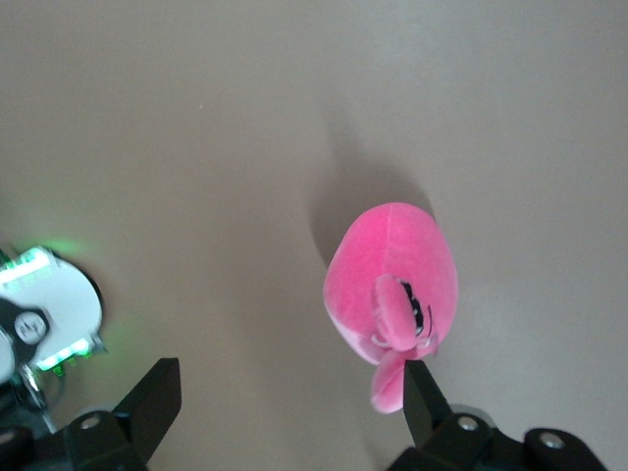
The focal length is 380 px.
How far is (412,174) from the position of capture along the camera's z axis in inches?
17.62

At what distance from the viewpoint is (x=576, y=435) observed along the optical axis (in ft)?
1.629

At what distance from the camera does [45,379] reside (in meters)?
0.550

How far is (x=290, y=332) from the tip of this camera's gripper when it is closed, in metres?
0.388

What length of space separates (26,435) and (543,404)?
0.569m

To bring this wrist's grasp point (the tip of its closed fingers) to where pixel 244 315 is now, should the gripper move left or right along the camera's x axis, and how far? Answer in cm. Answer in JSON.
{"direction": "left", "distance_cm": 9.4}

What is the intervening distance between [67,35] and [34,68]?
0.071 metres

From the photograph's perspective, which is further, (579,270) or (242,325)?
(242,325)

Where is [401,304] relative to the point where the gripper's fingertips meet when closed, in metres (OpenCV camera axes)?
(0.077, -0.011, 0.133)

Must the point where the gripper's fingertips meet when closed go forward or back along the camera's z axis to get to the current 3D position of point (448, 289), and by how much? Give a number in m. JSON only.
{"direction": "forward", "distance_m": 0.217}

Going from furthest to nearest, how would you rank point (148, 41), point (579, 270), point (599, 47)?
point (148, 41) → point (579, 270) → point (599, 47)

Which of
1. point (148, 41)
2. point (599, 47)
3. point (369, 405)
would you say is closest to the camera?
point (599, 47)

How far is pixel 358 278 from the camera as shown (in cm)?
35.9

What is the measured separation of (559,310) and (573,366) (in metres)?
0.080

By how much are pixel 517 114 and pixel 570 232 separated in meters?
0.147

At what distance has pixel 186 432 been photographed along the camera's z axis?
646 millimetres

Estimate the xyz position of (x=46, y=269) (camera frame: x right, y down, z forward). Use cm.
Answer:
(-40.5, 4.5, 56.4)

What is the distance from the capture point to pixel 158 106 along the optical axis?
490 millimetres

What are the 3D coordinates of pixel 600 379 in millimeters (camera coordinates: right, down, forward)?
(353, 174, 470)

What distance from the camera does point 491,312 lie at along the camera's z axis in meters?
0.475

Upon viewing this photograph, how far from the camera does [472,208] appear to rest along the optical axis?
1.457 feet

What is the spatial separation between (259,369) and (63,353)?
0.932 feet

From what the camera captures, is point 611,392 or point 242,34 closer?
point 242,34

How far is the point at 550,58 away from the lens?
386 mm

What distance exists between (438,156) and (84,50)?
0.468 meters

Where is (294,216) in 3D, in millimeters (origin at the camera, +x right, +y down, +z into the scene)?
(-28, -30, 494)

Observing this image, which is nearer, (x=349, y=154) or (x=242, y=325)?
(x=349, y=154)
